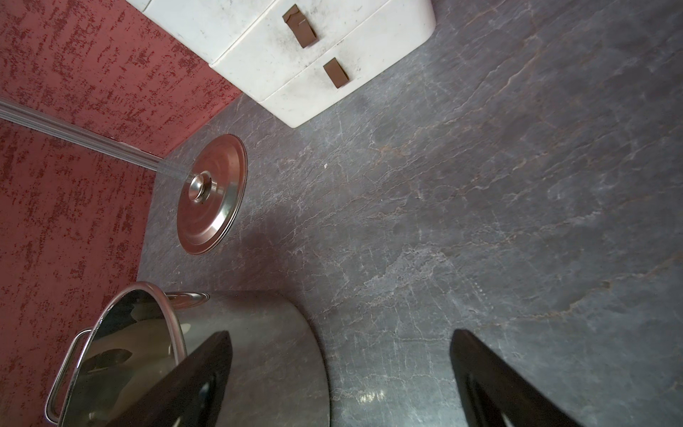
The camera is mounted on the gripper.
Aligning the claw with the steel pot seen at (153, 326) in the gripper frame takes 25 cm left and 19 cm down.
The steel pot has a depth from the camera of 32 cm.
